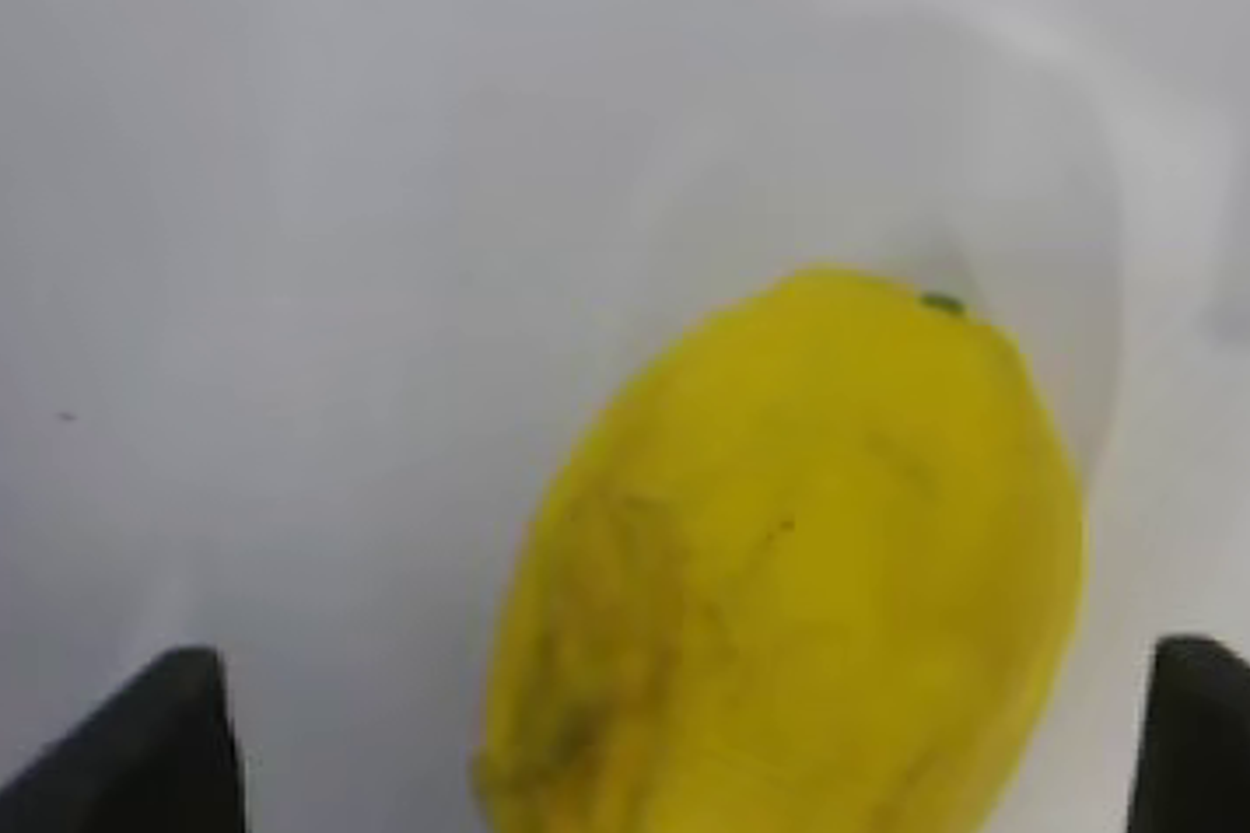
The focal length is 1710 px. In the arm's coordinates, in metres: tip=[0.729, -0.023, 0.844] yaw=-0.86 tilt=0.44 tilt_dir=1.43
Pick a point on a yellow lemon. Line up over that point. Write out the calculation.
Yellow lemon: at (789, 614)
Where the gripper would land: (730, 700)
Gap right in the picture ≈ 0.004 m
Gap up in the picture ≈ 0.007 m
Picture right, in the arm's axes = (cos(yaw), sin(yaw)) = (cos(-0.86), sin(-0.86)) = (0.652, -0.758)
Picture up, in the arm's axes = (-sin(yaw), cos(yaw)) = (0.758, 0.652)
Move = gap right · picture right + gap up · picture up = 0.004 · (0.652, -0.758) + 0.007 · (0.758, 0.652) = (0.008, 0.002) m
Goal = tip + move = (0.729, -0.023) + (0.008, 0.002) = (0.737, -0.021) m
Distance to move = √(0.008² + 0.002²) = 0.008 m
Lined up before the move (within 0.02 m)? 0.008 < 0.02, so yes
